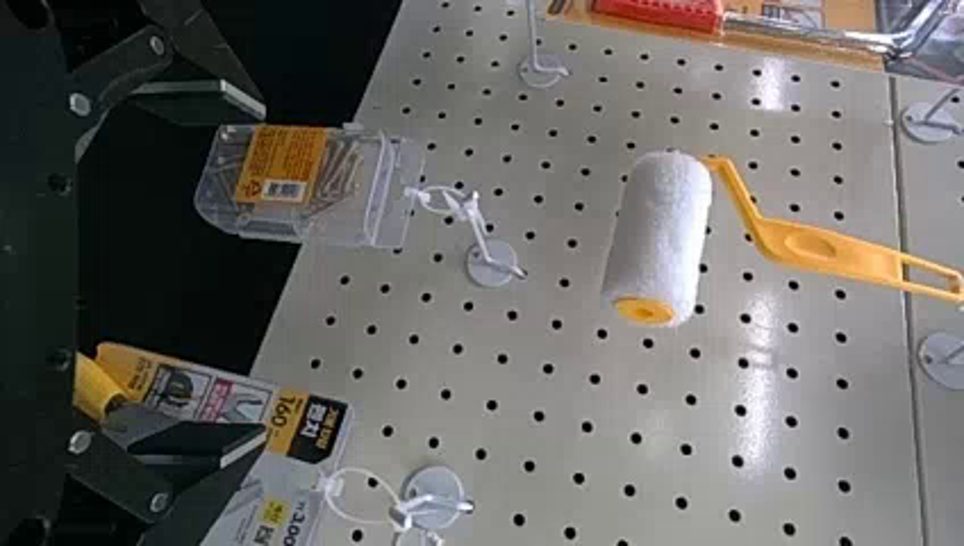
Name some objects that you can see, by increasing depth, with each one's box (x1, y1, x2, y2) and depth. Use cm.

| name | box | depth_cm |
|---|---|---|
| white paint roller | [602, 152, 712, 328] | 21.4 |
| white pegboard hook | [900, 86, 964, 143] | 35.2 |
| white pegboard hook | [518, 0, 571, 89] | 38.8 |

